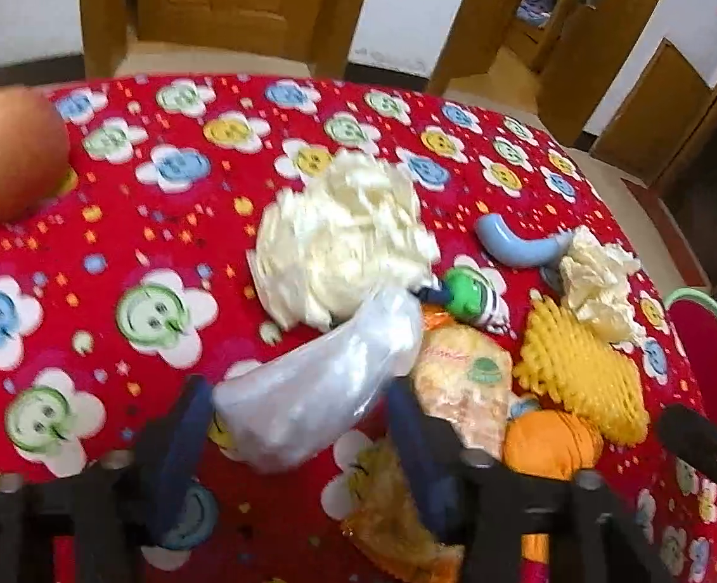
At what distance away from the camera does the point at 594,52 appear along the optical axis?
1.446 m

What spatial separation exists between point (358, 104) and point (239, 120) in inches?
3.53

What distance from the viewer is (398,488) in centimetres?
11.2

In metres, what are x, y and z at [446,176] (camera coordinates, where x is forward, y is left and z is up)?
(0.237, -0.057, 0.072)

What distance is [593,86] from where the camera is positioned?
1.519 m

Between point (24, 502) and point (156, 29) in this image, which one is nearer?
point (24, 502)

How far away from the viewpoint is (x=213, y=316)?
0.459 feet

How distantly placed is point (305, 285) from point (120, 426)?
79mm

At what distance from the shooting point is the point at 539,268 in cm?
21.6

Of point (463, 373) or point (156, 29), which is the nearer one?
point (463, 373)

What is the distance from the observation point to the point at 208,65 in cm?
123.9

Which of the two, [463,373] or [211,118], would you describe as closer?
[463,373]

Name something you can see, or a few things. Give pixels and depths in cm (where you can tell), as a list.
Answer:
- crumpled clear plastic bag [327, 384]
- orange pouch [549, 438]: 12.9 cm
- counter [67, 257]: 13.1 cm
- small green-and-white toy [473, 298]: 16.1 cm
- snack wrapper [463, 377]: 13.5 cm
- yellow foam net [587, 371]

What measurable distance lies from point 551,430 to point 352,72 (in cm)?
147.2

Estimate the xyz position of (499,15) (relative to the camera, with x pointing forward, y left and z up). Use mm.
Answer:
(1615, -824, 1455)

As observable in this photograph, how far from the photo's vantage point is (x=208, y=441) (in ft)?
0.375

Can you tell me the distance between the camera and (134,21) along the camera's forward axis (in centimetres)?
118.3

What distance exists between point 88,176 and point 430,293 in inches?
6.96
